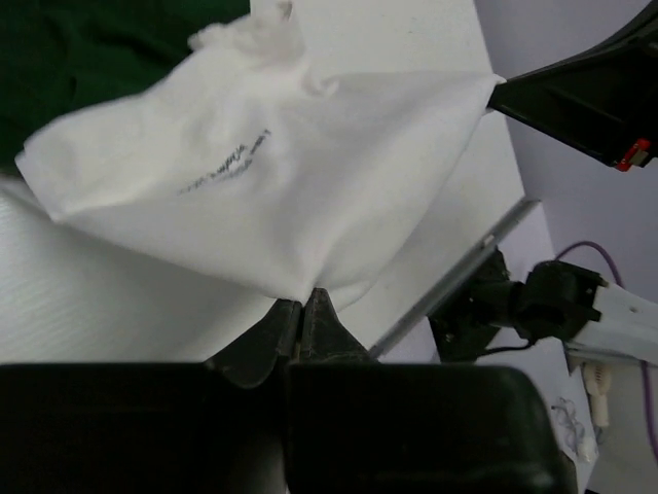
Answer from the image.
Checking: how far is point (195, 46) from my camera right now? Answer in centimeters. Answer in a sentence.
The z-distance from the camera to point (195, 46) is 30.1cm.
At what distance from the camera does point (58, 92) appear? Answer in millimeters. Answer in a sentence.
The camera sees point (58, 92) at a depth of 251mm.
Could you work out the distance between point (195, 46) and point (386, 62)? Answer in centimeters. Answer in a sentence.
Point (386, 62) lies at a distance from point (195, 46) of about 25.2cm.
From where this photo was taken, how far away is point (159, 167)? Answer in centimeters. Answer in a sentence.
The depth of point (159, 167) is 24.5cm.
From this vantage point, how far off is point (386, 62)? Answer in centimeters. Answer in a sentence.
Point (386, 62) appears at a camera distance of 47.3cm.
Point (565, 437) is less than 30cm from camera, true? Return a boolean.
false
